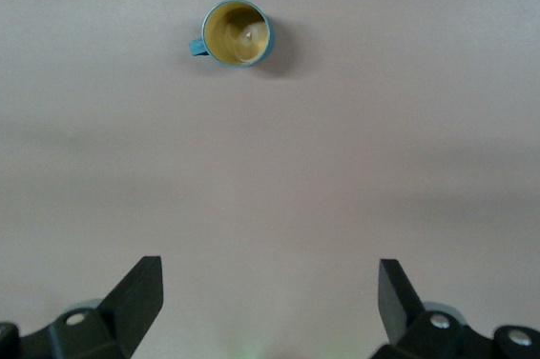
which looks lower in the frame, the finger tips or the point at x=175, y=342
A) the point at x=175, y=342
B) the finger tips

A) the point at x=175, y=342

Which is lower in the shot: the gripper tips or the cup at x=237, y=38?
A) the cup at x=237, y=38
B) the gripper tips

B) the gripper tips

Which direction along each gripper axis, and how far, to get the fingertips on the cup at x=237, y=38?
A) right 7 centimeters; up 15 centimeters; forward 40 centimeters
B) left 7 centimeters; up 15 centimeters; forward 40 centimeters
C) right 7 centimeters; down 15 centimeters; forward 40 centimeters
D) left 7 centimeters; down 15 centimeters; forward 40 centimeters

B) left 7 centimeters; up 15 centimeters; forward 40 centimeters

